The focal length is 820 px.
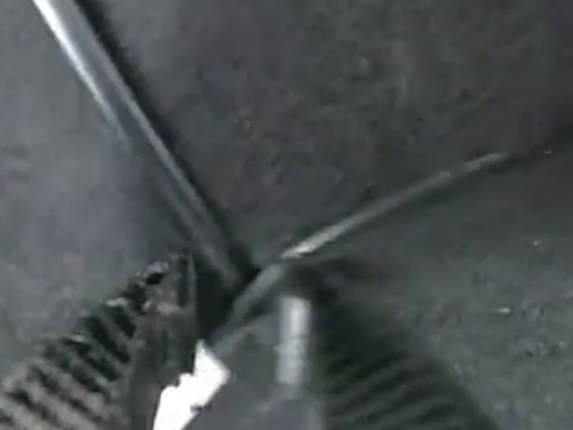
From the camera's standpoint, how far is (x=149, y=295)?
120 millimetres

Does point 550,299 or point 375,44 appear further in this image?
point 550,299

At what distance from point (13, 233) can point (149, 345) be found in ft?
0.098

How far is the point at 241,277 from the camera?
0.130 m

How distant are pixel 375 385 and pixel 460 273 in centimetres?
3.6

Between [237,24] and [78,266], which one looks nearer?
[237,24]

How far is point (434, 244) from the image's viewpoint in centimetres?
13.0

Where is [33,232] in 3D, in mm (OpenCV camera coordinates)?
(-39, 3, 125)

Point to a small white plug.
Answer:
[197,387]

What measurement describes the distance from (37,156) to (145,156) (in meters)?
0.016

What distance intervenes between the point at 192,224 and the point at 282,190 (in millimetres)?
15

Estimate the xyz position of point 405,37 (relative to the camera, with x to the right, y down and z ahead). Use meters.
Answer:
(0.016, -0.024, 0.111)

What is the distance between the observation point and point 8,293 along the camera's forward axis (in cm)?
13.2

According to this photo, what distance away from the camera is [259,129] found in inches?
4.64

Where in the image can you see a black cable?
(391, 212)

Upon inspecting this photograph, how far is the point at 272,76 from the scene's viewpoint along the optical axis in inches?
4.46

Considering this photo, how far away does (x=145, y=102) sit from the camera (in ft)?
0.375

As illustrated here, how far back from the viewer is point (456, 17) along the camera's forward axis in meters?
0.109
